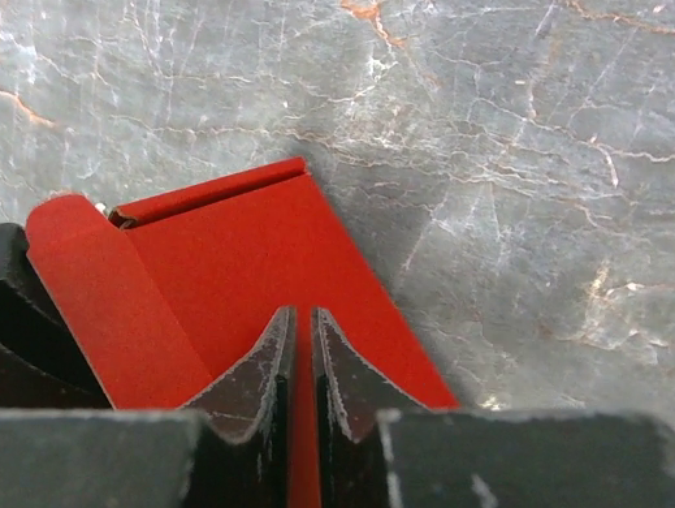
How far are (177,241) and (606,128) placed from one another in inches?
5.41

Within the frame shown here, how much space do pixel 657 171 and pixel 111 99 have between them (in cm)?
22.3

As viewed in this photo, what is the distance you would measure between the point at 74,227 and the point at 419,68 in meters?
0.126

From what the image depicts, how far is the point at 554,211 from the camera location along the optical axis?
17.4 cm

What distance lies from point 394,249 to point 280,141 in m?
0.064

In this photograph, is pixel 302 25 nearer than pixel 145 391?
No

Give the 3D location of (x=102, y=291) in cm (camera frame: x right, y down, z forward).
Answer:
(-6.0, 0.9, 12.6)

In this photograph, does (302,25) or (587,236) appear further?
(302,25)

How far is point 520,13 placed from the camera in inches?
6.64

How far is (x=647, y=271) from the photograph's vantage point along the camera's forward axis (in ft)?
0.547

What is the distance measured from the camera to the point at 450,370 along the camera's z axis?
19.5cm

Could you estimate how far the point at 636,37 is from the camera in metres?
0.159

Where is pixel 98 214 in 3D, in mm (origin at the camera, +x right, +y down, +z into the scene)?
(-66, -11, 135)

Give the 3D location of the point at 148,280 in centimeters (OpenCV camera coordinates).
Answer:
(-5.0, 0.7, 13.3)

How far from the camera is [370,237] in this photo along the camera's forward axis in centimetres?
19.9

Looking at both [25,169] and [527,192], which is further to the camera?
[25,169]

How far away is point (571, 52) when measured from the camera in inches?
6.50

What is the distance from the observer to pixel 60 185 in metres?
0.254

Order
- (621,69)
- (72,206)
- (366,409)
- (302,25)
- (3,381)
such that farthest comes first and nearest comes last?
(302,25) > (621,69) > (72,206) > (3,381) > (366,409)

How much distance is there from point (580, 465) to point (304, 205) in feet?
0.520

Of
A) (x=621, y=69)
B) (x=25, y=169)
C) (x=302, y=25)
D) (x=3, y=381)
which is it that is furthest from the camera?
(x=25, y=169)

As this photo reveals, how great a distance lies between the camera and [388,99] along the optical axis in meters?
0.188

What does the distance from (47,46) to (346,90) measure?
16.1cm
